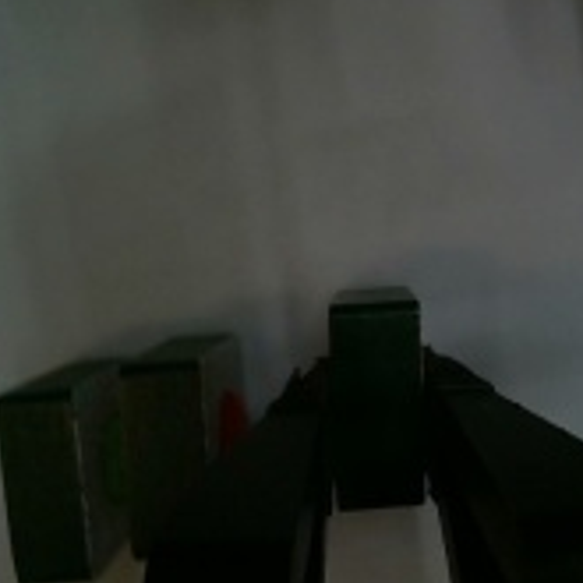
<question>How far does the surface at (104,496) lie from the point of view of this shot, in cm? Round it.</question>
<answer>Looks like 15cm.</answer>
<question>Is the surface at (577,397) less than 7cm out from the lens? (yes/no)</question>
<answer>no</answer>
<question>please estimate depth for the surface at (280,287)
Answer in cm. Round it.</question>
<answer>It's 17cm away.</answer>
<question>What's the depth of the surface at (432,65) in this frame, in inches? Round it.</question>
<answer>Around 6in.</answer>
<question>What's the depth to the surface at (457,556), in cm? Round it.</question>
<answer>11cm, roughly.</answer>
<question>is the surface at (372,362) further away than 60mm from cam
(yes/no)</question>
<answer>yes</answer>
